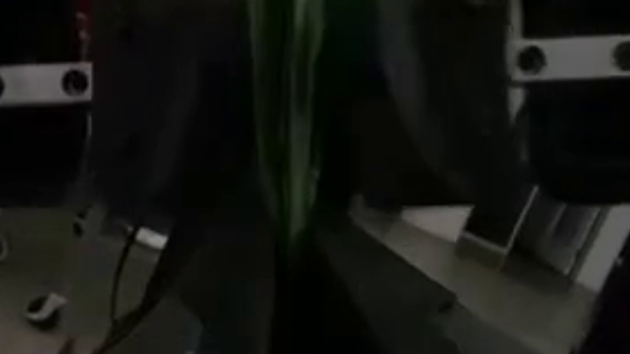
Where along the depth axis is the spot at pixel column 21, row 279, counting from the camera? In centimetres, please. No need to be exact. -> The spot at pixel column 21, row 279 sits about 296 cm away.
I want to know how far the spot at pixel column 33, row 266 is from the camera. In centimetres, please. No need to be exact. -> I'd say 313 cm.
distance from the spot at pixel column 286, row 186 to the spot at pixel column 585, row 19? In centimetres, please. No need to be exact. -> ~9 cm
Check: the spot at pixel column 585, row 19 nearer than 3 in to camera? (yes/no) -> No
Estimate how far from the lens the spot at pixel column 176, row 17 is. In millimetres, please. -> The spot at pixel column 176, row 17 sits about 110 mm away.
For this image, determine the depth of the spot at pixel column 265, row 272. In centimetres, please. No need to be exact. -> That's 8 cm.
